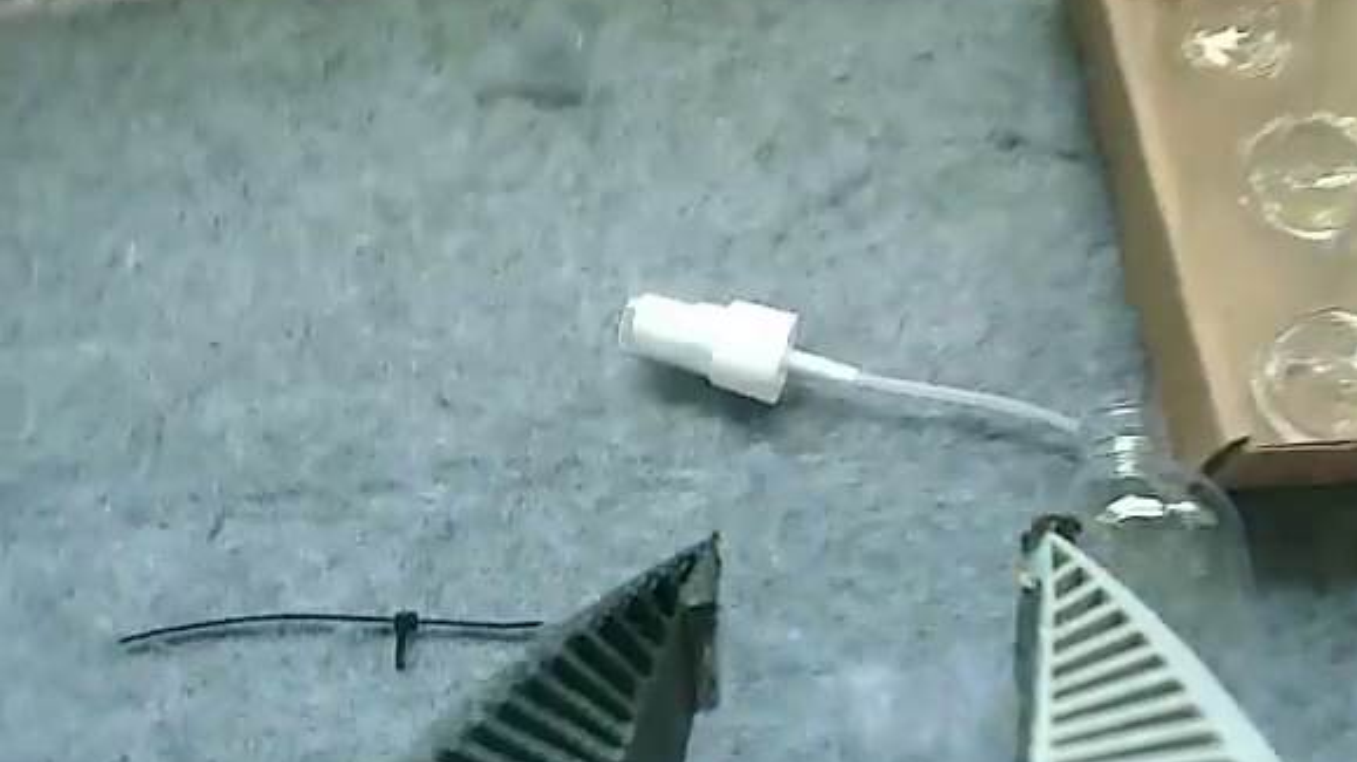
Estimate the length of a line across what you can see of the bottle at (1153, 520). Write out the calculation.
Real span ≈ 5.4 cm
Edges: (1083, 446), (1250, 623)
Span in pixels = √((1250 - 1083)² + (623 - 446)²) = 243 px
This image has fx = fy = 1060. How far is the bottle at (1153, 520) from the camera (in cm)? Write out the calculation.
Depth = focal length · real span / span in pixels = 1060 · 5.4 / 243 = 23.6 cm
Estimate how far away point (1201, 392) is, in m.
0.22
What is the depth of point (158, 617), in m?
0.27
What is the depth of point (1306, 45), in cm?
27.7
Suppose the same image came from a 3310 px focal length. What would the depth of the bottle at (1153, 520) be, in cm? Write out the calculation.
Depth = focal length · real span / span in pixels = 3310 · 5.4 / 243 = 73.6 cm
